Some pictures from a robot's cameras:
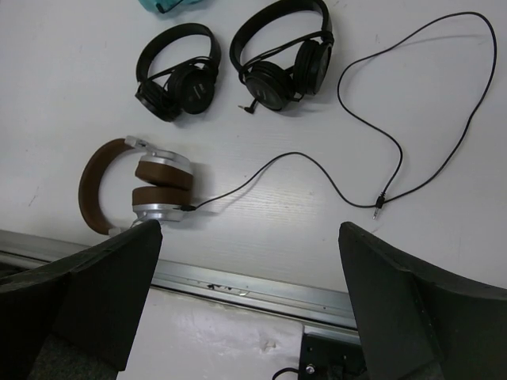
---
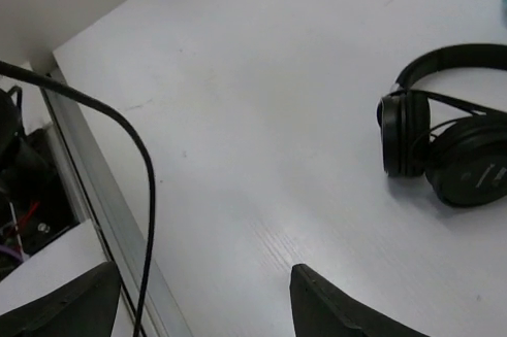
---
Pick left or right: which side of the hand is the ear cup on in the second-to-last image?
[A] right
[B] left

B

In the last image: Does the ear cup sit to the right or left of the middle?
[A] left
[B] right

B

